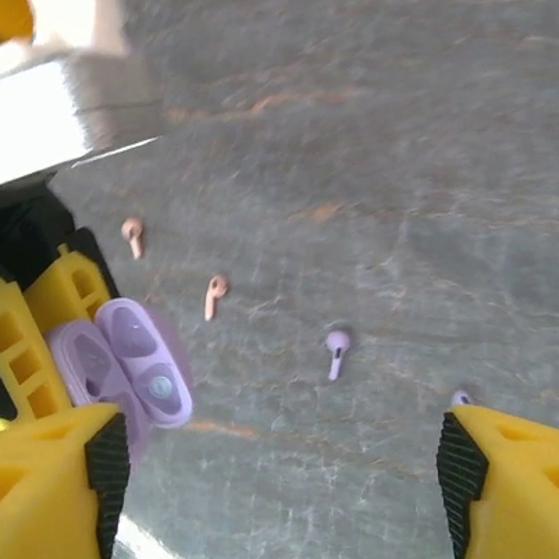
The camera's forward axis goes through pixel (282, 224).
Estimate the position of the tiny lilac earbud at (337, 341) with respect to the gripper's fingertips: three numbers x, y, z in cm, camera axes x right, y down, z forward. (3.7, 4.5, 28.0)
